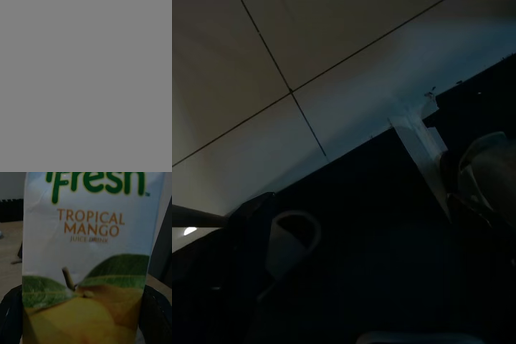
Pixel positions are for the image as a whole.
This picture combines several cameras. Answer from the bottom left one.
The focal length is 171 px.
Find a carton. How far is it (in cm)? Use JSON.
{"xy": [85, 266], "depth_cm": 7.7}
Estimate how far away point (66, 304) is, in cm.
8.0
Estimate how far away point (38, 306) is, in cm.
8.1
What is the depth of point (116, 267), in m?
0.08
